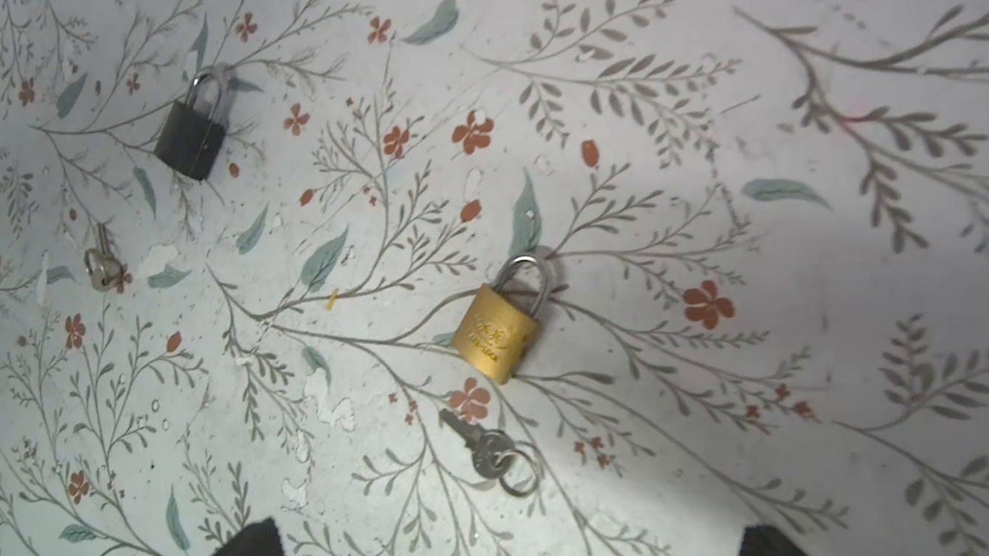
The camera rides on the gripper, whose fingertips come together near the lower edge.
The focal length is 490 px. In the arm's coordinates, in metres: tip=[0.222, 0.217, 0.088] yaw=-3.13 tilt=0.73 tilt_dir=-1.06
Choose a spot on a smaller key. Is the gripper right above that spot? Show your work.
Smaller key: pixel (489, 451)
Spot straight below the gripper: (599, 473)
Offset right in the picture ~ -0.039 m
Offset up in the picture ~ 0.004 m
Picture right, in the arm's axes = (cos(yaw), sin(yaw)) = (cos(-3.13), sin(-3.13)) = (-1.000, -0.012)
Picture up, in the arm's axes = (-sin(yaw), cos(yaw)) = (0.012, -1.000)
Move = offset right * picture right + offset up * picture up = -0.039 * (-1.000, -0.012) + 0.004 * (0.012, -1.000) = (0.039, -0.004) m
Target = tip + move = (0.222, 0.217) + (0.039, -0.004) = (0.261, 0.213) m
Distance to move = sqrt(0.039**2 + (-0.004)**2) = 0.039 m
Lined up (within 0.02 m)? 0.039 >= 0.02, so no
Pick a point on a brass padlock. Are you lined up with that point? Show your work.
Brass padlock: pixel (497, 334)
Spot straight below the gripper: (599, 473)
Offset right in the picture ~ -0.031 m
Offset up in the picture ~ 0.043 m
Picture right, in the arm's axes = (cos(yaw), sin(yaw)) = (cos(-3.13), sin(-3.13)) = (-1.000, -0.012)
Picture up, in the arm's axes = (-sin(yaw), cos(yaw)) = (0.012, -1.000)
Move = offset right * picture right + offset up * picture up = -0.031 * (-1.000, -0.012) + 0.043 * (0.012, -1.000) = (0.032, -0.043) m
Target = tip + move = (0.222, 0.217) + (0.032, -0.043) = (0.254, 0.174) m
Distance to move = sqrt(0.032**2 + (-0.043)**2) = 0.054 m
Lined up (within 0.02 m)? 0.054 >= 0.02, so no
